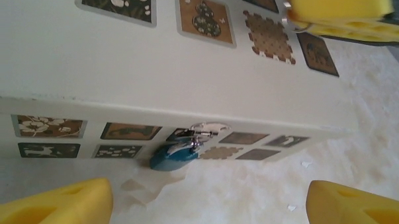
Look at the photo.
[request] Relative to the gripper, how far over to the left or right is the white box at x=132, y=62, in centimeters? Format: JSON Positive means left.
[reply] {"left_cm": 3.5}
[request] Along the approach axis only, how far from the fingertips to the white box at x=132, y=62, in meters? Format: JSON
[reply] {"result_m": 0.044}
